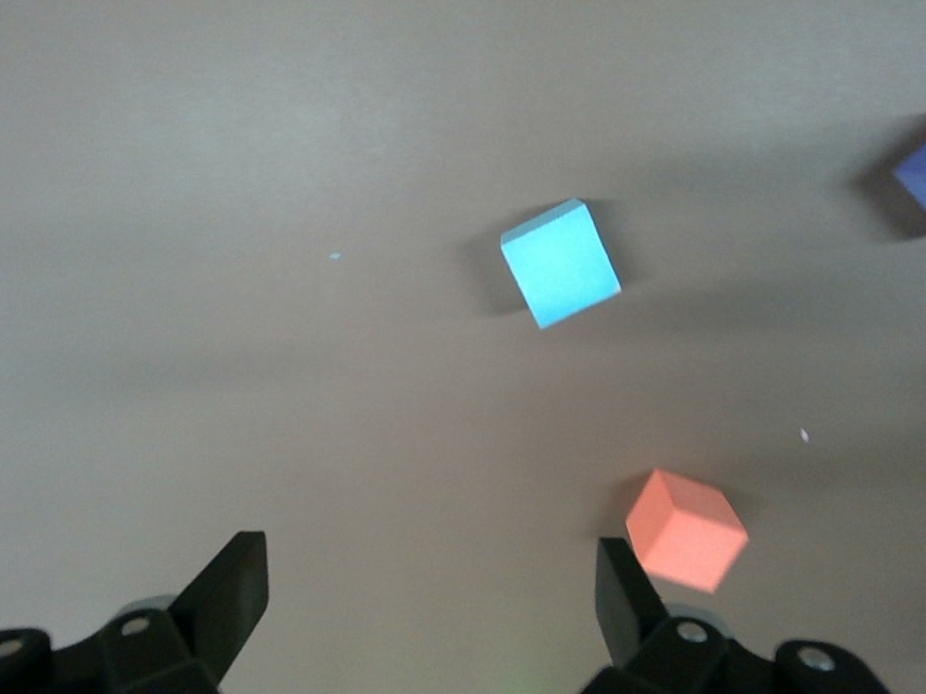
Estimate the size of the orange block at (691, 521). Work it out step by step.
Real span ≈ 8.4 cm
Opposite edges: (660, 576), (710, 488)
Span in the image = √((710 - 660)² + (576 - 488)²) = 101 px
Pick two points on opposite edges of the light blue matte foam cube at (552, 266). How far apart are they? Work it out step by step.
Real span ≈ 5.9 cm
Opposite edges: (516, 283), (601, 243)
Span in the image = √((601 - 516)² + (283 - 243)²) = 94 px
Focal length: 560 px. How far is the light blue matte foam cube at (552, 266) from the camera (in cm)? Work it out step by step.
Depth = focal length · real span / span in the image = 560 · 5.9 / 94 = 35.1 cm
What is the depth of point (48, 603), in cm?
56.5
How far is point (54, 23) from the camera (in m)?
0.381
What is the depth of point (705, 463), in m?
0.466
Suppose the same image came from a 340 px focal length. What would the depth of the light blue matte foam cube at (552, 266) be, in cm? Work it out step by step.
Depth = focal length · real span / span in the image = 340 · 5.9 / 94 = 21.3 cm
